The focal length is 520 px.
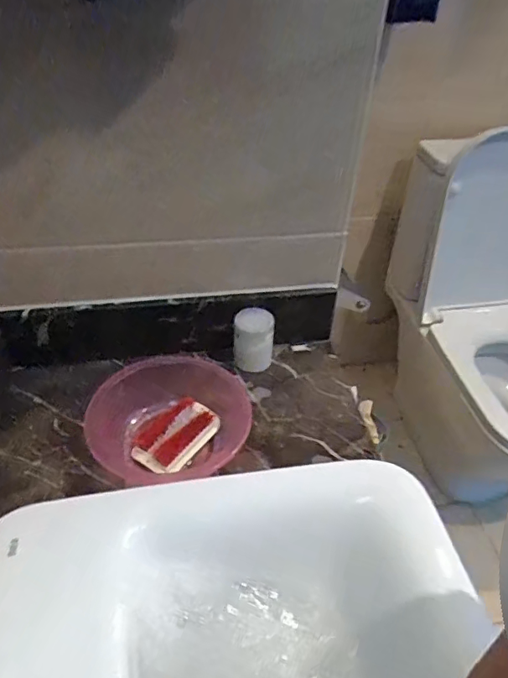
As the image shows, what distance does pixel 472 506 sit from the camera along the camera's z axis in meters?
1.330

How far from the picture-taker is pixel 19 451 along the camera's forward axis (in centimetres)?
67.0

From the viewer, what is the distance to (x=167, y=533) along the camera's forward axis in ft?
1.662

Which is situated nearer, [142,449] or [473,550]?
[142,449]

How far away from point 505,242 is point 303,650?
124.3cm

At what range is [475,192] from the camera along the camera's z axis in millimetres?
1139

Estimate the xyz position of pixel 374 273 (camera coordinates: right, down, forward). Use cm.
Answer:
(32.9, -17.8, 142.2)

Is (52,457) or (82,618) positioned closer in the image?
(82,618)

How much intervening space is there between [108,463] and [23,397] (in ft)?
0.747

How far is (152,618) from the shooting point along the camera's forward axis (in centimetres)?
46.3

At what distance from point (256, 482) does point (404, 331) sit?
1.002 m

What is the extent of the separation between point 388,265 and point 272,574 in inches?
41.02

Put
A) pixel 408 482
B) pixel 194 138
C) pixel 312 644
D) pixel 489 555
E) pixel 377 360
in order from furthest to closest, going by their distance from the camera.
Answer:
pixel 377 360 > pixel 489 555 > pixel 194 138 > pixel 408 482 > pixel 312 644

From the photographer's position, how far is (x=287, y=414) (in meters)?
0.733

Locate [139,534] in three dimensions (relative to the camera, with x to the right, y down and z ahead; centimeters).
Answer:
(-10.9, 18.7, 49.6)

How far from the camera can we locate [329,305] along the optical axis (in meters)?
0.818

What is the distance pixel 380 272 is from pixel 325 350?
64.3 centimetres

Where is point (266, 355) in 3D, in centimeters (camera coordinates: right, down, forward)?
(2.0, 2.5, 78.5)

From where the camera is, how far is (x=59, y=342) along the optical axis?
75.0 cm

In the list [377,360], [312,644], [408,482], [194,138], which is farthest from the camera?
[377,360]

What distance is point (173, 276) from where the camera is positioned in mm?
733

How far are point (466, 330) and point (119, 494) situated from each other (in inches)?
39.19

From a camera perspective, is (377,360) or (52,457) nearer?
(52,457)
